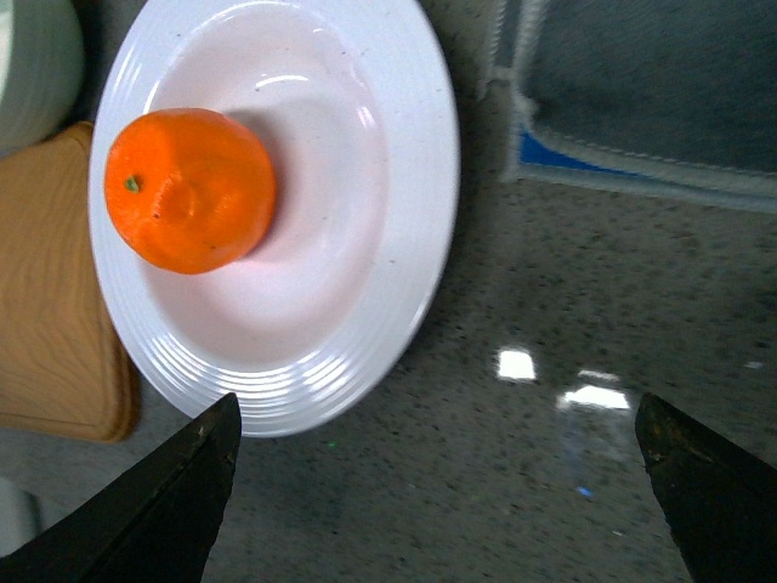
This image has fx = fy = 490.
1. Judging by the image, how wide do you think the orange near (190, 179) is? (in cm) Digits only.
7.3
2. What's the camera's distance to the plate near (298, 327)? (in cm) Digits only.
22.3
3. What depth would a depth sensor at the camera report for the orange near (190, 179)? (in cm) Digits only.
19.6
